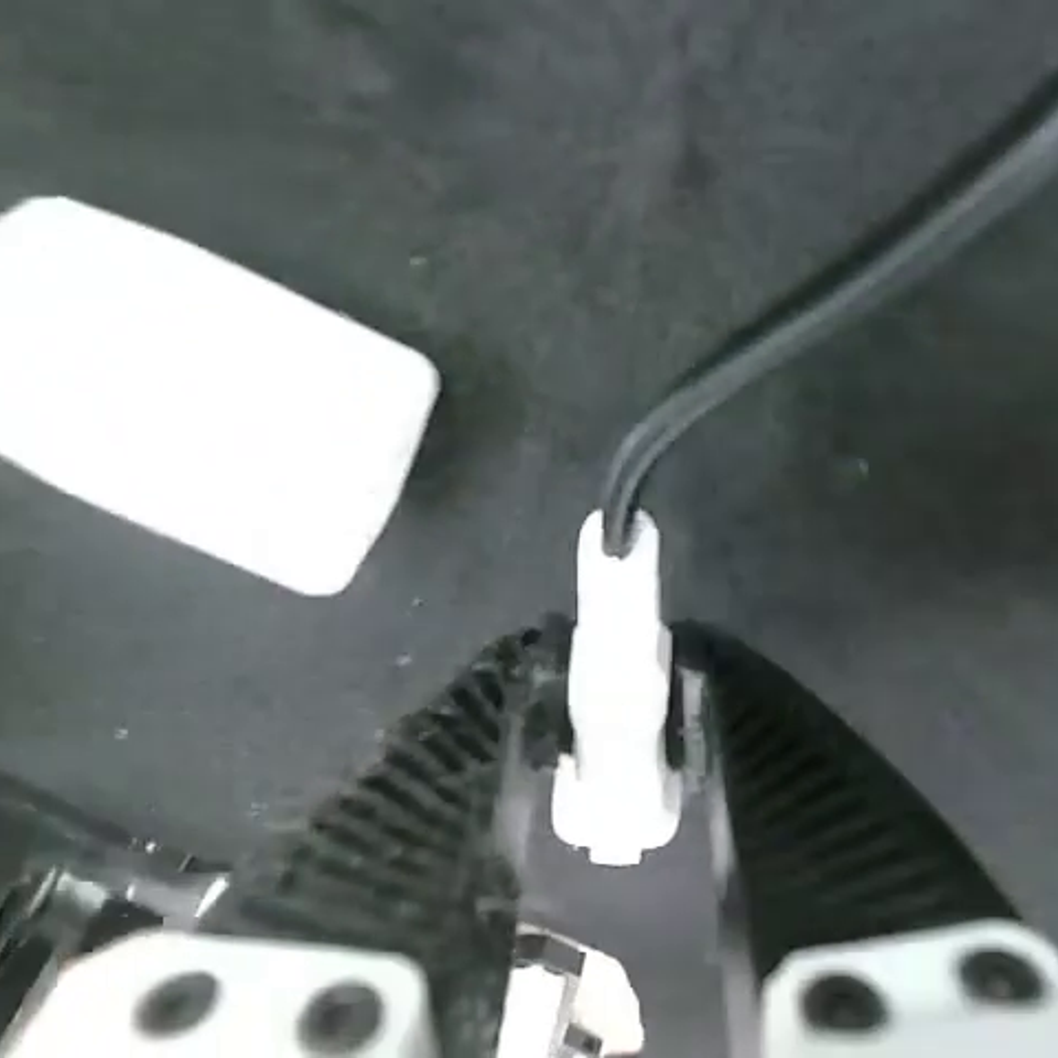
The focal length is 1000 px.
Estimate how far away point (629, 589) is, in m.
0.124
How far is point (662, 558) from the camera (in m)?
0.150
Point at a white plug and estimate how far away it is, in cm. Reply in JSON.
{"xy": [616, 805], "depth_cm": 12.7}
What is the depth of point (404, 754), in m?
0.104
